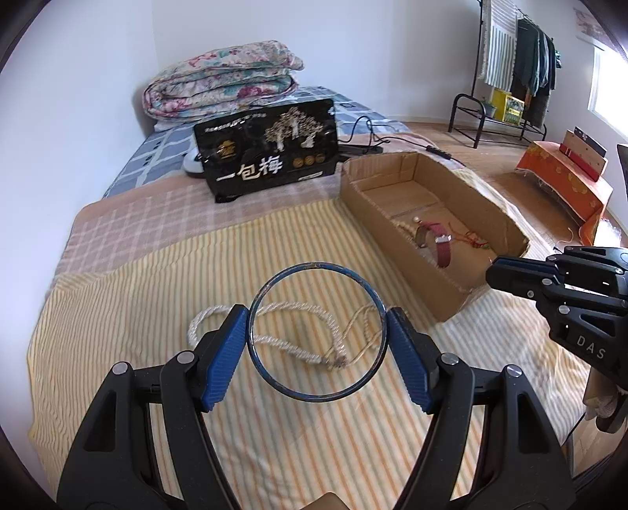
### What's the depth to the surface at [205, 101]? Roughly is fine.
Around 844 mm

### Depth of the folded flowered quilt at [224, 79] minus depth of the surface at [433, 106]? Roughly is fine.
Around -887 mm

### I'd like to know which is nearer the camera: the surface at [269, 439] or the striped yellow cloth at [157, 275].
The surface at [269, 439]

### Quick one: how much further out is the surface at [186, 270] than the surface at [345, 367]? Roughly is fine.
Around 81 mm

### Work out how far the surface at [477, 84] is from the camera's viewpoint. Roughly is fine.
Around 1346 mm

